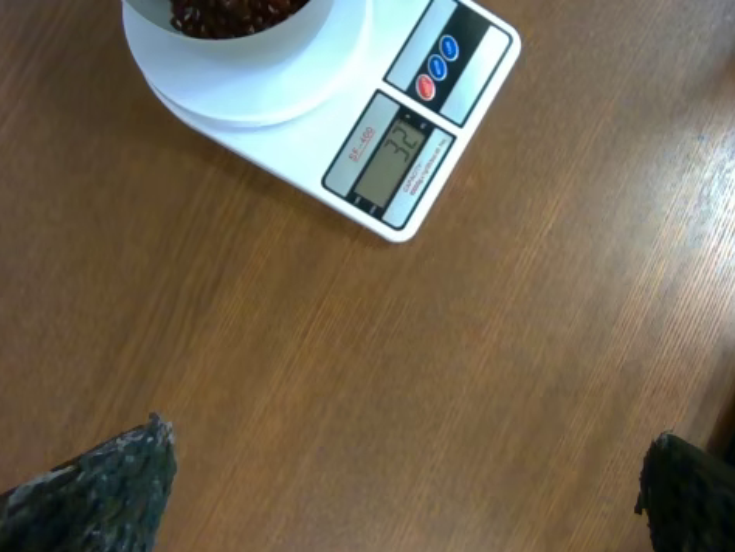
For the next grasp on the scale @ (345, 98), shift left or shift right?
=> left
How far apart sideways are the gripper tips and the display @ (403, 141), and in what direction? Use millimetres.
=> 7 mm to the left
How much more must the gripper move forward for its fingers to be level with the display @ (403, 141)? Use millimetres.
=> around 235 mm
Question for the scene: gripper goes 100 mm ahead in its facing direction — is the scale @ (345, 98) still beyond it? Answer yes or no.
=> yes
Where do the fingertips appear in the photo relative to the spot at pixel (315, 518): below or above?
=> above
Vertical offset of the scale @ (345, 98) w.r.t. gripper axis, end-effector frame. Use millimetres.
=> 38 mm up
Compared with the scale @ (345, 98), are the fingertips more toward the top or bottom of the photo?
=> bottom
